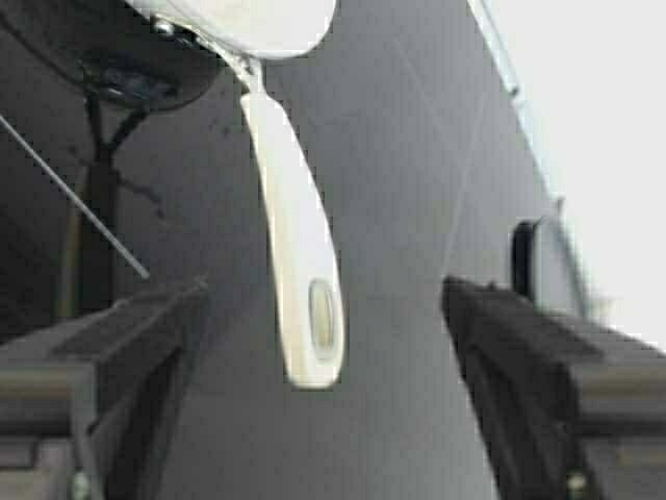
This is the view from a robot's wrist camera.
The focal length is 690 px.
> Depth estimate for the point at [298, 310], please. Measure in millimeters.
roughly 249 millimeters
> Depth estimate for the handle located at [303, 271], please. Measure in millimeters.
roughly 252 millimeters
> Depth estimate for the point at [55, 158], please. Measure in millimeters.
roughly 232 millimeters
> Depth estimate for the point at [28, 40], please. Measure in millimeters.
roughly 237 millimeters
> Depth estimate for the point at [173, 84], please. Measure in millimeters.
roughly 292 millimeters
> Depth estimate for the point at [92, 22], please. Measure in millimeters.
roughly 263 millimeters
